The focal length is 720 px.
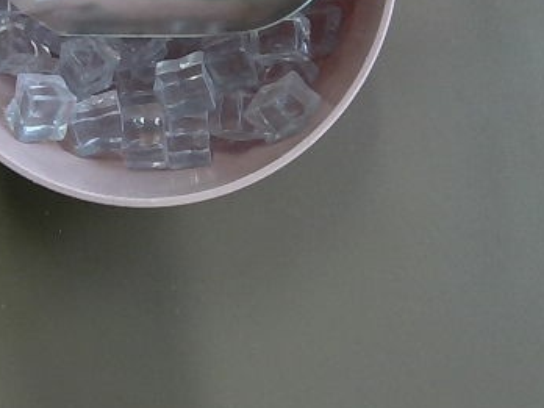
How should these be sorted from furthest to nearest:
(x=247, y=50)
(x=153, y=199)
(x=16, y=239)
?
(x=16, y=239), (x=247, y=50), (x=153, y=199)

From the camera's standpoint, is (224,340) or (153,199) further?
(224,340)

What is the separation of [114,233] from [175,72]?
105mm

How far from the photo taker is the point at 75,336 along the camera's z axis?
1.251ft

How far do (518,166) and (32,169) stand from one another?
0.246 meters

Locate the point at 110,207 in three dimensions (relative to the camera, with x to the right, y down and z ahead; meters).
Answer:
(-0.086, 0.002, 0.380)

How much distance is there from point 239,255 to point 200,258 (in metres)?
0.021

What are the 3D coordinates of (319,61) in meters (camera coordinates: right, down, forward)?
(0.022, -0.065, 0.329)

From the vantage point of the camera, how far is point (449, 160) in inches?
15.14

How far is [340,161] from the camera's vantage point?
1.257 ft

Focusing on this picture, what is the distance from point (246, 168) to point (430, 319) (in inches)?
5.75

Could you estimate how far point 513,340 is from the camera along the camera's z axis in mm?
388

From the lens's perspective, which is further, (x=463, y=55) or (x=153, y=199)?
(x=463, y=55)

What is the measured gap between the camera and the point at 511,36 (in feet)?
1.259

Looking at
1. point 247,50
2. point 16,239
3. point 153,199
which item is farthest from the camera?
point 16,239

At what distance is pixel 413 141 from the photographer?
38.4cm

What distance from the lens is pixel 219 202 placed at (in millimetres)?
382

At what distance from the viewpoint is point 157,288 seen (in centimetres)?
38.2

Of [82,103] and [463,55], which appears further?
[463,55]

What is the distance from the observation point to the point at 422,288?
1.266 ft

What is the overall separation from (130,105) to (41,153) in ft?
0.151

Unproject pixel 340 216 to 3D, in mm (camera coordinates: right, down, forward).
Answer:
(35, 6, 384)

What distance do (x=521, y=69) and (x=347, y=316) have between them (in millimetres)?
158
